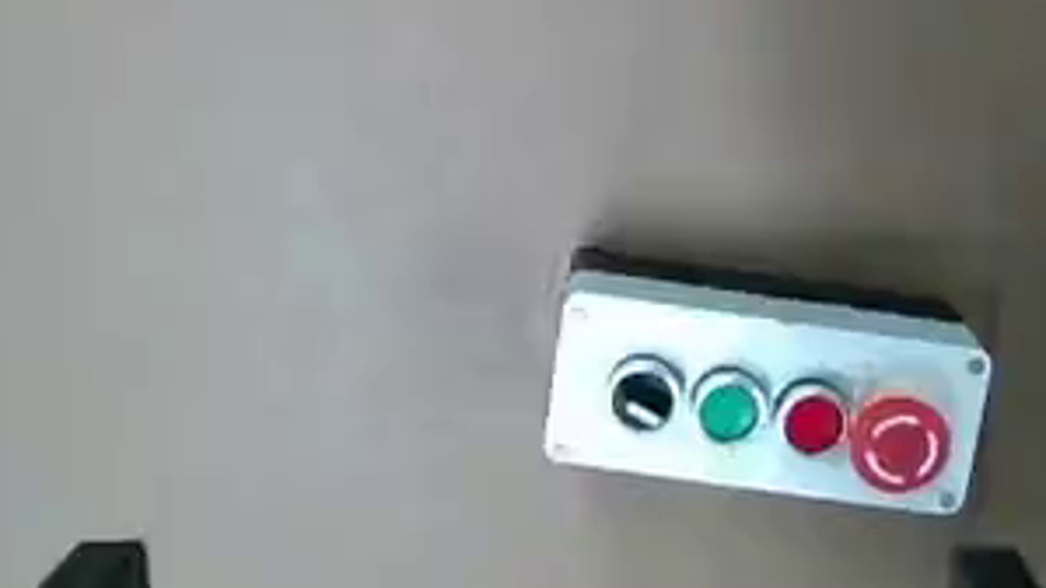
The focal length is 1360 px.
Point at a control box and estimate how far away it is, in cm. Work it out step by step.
Location: (722, 379)
Opposite edges: (558, 355), (981, 415)
Size in the image = sqrt((981 - 558)^2 + (415 - 355)^2) = 427 px
Physical size ≈ 16.8 cm
Depth = focal length * physical size / size in the image = 1360 * 16.8 / 427 = 53.5 cm
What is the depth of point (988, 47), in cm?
57.8
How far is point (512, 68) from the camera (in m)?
0.58
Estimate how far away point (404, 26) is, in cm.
57.5
